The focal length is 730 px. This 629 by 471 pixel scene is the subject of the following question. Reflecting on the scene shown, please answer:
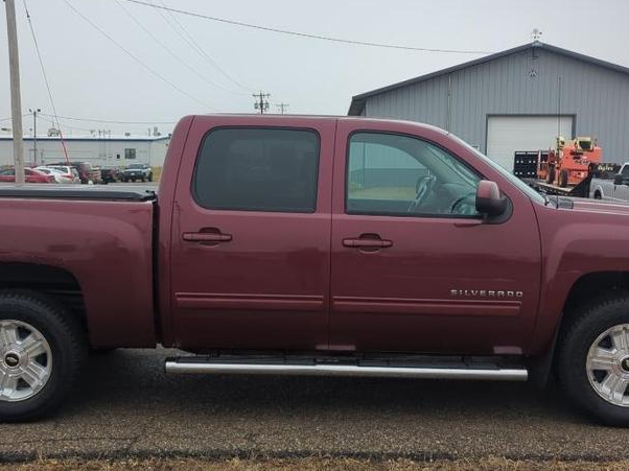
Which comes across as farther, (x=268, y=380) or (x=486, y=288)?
(x=268, y=380)

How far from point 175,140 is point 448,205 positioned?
174 centimetres

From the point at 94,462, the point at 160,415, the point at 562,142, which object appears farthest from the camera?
the point at 562,142

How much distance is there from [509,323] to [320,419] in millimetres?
1307

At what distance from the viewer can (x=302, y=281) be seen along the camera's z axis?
14.1 feet

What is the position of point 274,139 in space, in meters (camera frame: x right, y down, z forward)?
(-0.25, -0.60, 4.53)

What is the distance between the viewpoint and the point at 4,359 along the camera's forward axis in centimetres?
439

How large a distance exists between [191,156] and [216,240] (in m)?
0.58

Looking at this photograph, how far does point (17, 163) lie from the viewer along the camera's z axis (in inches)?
840

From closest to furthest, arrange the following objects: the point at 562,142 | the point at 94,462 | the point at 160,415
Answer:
1. the point at 94,462
2. the point at 160,415
3. the point at 562,142

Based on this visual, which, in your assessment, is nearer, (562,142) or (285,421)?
(285,421)

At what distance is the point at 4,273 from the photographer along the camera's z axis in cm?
456

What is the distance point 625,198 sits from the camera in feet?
64.4

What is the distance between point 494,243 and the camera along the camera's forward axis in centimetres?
430

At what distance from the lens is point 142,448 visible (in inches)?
159

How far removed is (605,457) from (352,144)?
230cm

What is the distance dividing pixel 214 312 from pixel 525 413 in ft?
6.96

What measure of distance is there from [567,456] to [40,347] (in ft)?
10.3

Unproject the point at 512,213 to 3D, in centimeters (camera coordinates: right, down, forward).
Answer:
(117, -13, 435)

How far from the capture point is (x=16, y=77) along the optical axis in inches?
843

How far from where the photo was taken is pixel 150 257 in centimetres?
430

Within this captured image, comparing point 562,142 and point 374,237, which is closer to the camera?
point 374,237

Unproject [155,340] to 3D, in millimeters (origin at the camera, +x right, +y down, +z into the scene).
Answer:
(-989, 655, 4477)
